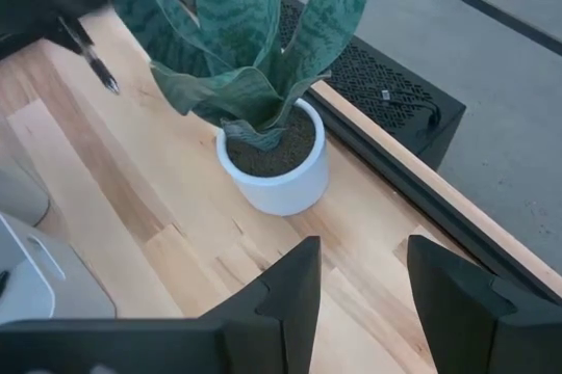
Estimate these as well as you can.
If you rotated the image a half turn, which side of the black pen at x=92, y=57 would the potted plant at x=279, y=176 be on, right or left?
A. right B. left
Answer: B
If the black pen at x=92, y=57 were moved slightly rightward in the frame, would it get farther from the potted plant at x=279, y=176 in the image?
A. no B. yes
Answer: A
